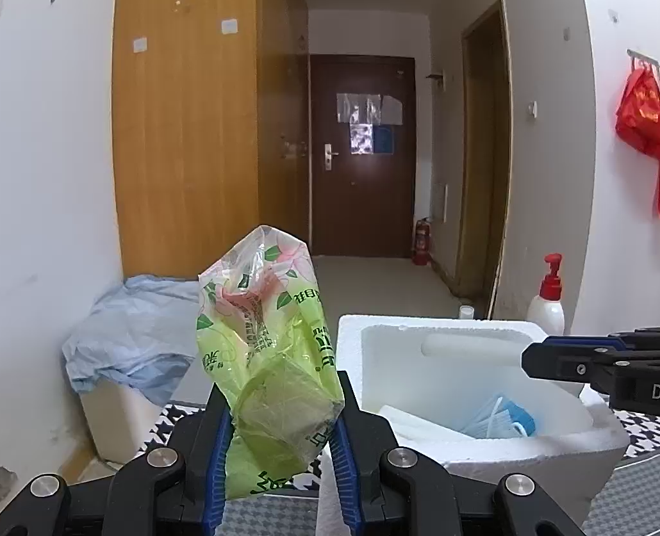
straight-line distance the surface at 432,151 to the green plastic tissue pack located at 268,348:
12.9 feet
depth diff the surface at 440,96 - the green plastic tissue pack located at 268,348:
10.5 feet
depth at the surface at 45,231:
3.2 feet
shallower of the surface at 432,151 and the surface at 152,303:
the surface at 152,303
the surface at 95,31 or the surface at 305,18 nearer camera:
the surface at 95,31
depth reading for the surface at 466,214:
9.2 feet
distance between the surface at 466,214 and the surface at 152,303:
7.5 feet
